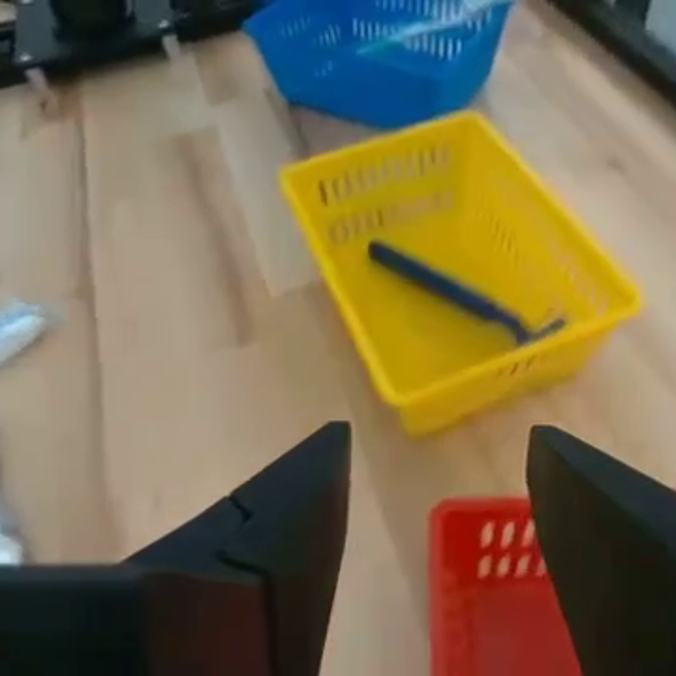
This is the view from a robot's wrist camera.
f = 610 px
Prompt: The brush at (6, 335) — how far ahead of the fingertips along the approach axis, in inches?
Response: 7.8

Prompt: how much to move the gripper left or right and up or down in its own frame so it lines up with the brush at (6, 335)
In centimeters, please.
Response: left: 21.3; down: 5.1

